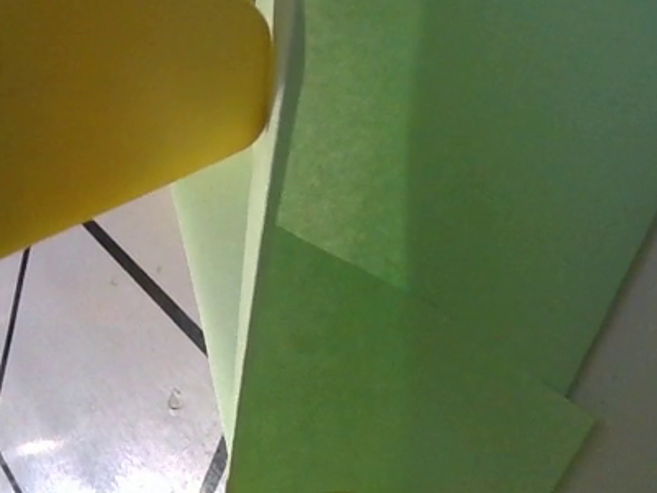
* **further back: point (456, 289) or point (117, 94):** Point (456, 289)
* **point (461, 485) observed depth:** 93 millimeters
* **depth at point (321, 5):** 109 millimeters
* **est. distance point (117, 94) to point (305, 316):** 57 millimeters
* **nearest to cam (point (305, 316)|point (539, 81)):** Point (539, 81)
* **point (295, 81) → point (461, 485) length:** 69 millimeters
